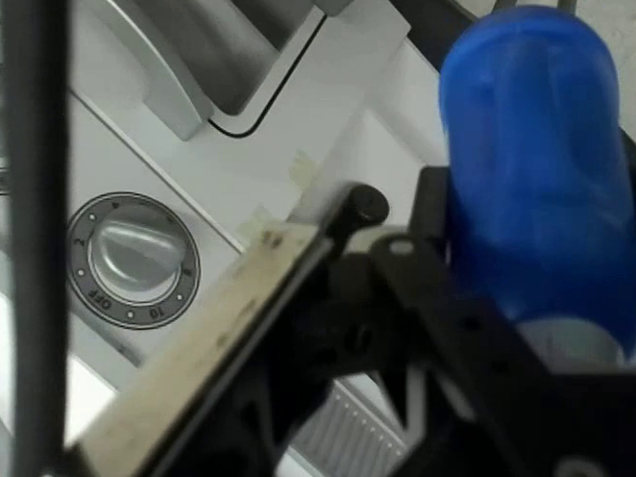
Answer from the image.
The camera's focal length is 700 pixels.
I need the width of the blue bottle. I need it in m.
0.038 metres

